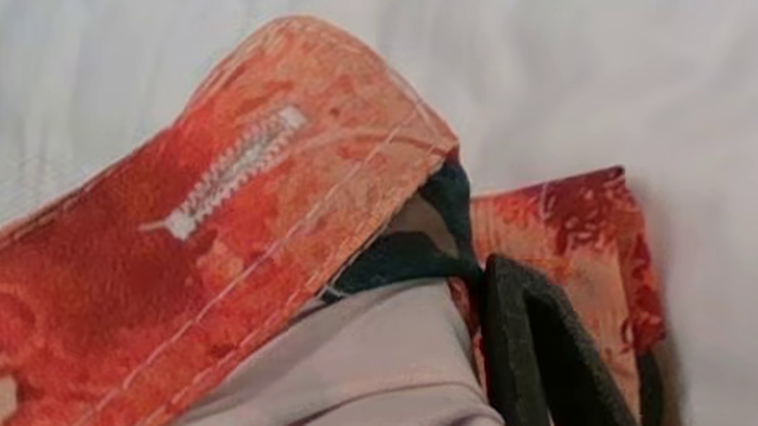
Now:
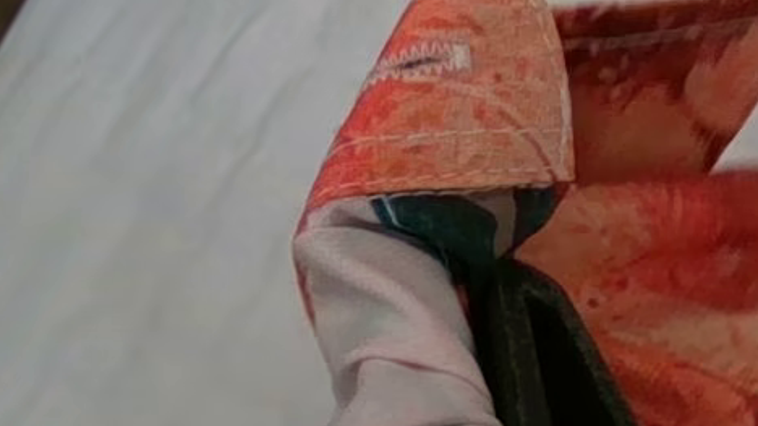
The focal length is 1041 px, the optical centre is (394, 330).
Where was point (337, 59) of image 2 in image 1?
out of view
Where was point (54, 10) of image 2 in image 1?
out of view
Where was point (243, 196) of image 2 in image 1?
out of view
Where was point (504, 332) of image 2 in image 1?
on the gripper
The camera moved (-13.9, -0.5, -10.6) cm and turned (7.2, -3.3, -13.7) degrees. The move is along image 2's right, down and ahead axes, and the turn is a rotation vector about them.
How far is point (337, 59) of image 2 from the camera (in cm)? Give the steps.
Match in image 1: out of view, so can't triangulate
Depth by eye ≈ 62.2 cm
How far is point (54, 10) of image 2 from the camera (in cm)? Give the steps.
Match in image 1: out of view, so can't triangulate
Depth by eye ≈ 82.9 cm
